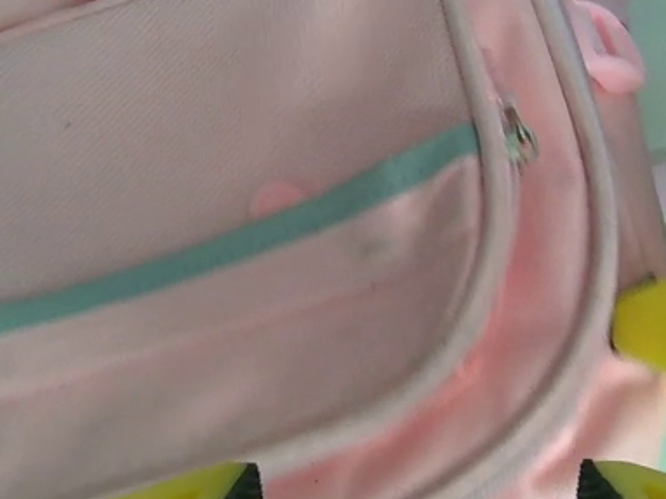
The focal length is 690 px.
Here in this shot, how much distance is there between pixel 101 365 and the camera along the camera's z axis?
200 millimetres

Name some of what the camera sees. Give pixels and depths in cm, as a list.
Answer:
- large soft pink fabric backpack (200,139): 22.3 cm

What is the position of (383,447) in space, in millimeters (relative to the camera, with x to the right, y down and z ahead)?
(13, 48, 166)

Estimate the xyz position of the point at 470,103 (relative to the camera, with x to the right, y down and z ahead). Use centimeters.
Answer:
(3.8, -4.0, 18.6)

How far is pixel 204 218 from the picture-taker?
0.21 meters

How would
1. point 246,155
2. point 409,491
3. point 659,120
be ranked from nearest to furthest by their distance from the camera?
point 409,491
point 246,155
point 659,120

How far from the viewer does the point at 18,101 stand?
227mm

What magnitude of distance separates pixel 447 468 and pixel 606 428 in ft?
0.15

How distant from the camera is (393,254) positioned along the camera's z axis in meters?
0.18

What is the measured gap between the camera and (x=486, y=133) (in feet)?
0.59

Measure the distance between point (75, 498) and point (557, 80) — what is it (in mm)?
172

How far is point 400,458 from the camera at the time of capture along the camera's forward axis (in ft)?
0.54

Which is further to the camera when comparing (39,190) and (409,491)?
(39,190)

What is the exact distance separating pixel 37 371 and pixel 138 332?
0.03 metres

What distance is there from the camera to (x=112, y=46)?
0.23 m

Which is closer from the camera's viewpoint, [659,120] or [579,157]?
[579,157]

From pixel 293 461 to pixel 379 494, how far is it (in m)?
0.02

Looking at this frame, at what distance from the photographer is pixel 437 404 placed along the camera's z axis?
0.549 feet
